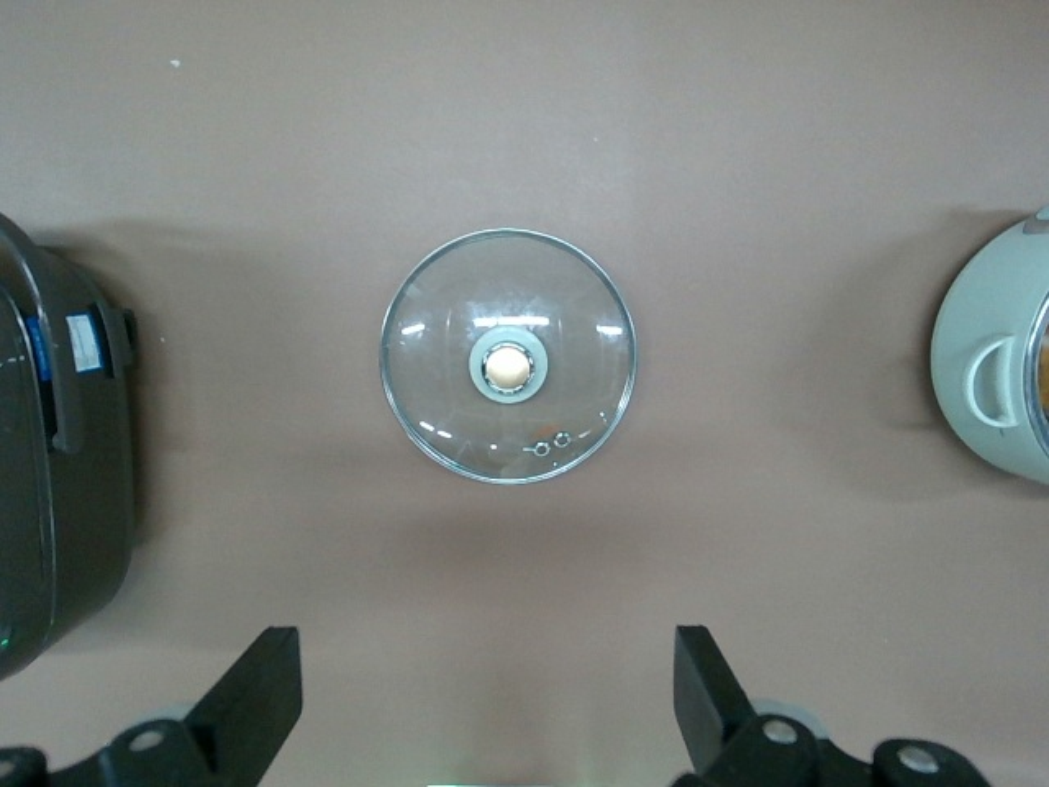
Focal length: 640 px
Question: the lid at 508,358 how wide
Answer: 9.3 inches.

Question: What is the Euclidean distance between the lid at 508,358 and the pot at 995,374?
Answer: 15.6 inches.

